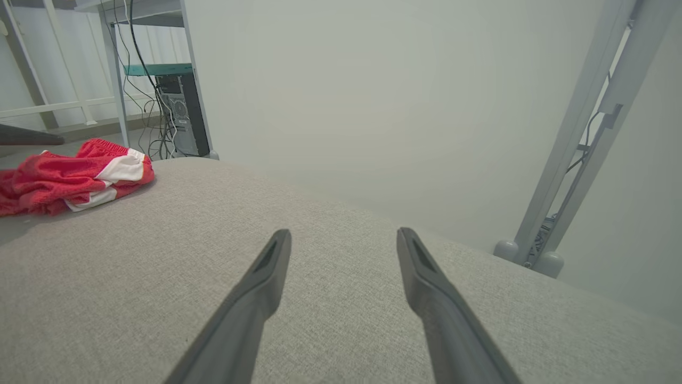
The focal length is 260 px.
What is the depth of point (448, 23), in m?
0.437
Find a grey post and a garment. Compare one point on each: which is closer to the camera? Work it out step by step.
Grey post: at (575, 138), depth ≈ 39.9 cm
Garment: at (70, 176), depth ≈ 28.6 cm
Compare the depths: 28.6 < 39.9
Closer to the camera: garment
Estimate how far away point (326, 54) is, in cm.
57.9
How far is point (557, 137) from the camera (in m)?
0.410
